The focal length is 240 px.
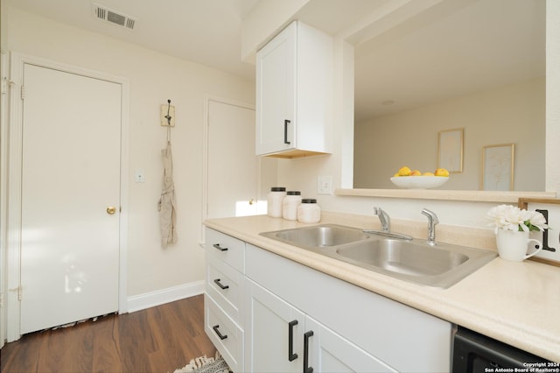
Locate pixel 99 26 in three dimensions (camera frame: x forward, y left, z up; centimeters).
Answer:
(191, 145, 128)

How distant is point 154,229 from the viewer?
7.37ft

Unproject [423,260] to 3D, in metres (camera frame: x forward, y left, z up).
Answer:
(0.97, -0.58, -0.30)

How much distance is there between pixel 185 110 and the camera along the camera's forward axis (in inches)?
94.3

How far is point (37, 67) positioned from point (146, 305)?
2.10m

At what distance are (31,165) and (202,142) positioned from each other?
1.30 m

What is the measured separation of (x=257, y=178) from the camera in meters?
2.88

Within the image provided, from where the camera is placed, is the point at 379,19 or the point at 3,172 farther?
the point at 3,172

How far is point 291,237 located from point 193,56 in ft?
6.89

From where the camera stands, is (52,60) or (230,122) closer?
(52,60)

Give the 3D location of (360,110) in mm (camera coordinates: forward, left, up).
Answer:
(4203, -1414, 1337)

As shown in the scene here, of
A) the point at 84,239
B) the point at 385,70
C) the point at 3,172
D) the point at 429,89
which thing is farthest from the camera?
the point at 429,89

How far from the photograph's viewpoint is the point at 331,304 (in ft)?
2.35

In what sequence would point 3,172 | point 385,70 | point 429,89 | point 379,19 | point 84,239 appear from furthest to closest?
1. point 429,89
2. point 385,70
3. point 84,239
4. point 3,172
5. point 379,19

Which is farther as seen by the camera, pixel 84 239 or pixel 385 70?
pixel 385 70

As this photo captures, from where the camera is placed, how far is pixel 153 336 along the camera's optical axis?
1.78m

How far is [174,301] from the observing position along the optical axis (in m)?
2.31

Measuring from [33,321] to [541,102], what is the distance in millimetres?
5373

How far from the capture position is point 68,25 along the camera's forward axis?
188cm

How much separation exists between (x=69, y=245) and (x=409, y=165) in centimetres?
456

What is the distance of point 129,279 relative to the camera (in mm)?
2125

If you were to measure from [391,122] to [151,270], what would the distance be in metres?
4.34

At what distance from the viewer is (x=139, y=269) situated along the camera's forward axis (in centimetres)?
217
